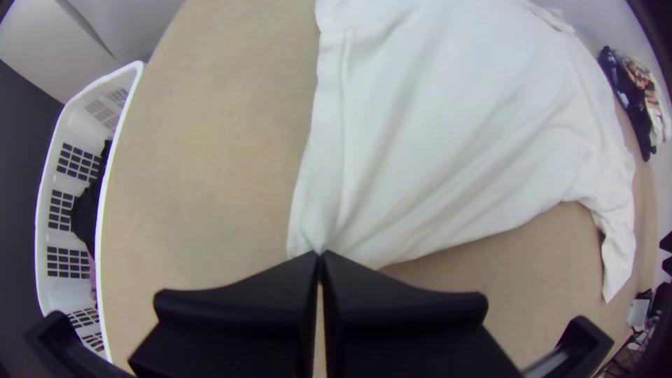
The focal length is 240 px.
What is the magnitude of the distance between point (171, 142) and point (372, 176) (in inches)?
8.41

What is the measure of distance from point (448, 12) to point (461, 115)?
16.6cm

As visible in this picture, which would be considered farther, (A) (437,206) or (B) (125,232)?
(B) (125,232)

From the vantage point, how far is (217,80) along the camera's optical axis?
9.32 inches

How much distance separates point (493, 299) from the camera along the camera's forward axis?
0.520ft

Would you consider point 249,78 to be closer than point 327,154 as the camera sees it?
No

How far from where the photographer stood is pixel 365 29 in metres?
0.216

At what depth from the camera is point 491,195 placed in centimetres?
16.9

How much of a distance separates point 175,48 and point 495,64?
16.97 inches

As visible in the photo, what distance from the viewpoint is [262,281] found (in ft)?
0.203

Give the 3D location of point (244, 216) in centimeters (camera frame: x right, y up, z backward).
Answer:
(-6.3, -2.0, -19.9)

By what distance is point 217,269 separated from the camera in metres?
0.193

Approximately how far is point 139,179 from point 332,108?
0.227m

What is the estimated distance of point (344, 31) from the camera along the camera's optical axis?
0.722 ft

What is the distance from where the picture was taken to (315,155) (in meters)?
0.183

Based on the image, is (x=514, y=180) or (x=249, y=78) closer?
(x=514, y=180)

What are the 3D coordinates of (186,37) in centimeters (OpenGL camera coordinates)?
(-20.2, 23.9, -27.0)

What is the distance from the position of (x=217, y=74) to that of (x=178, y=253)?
0.201m

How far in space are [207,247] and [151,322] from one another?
12.4 centimetres

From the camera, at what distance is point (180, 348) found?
32 millimetres

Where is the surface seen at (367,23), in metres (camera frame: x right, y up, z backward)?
(0.054, 0.191, -0.218)
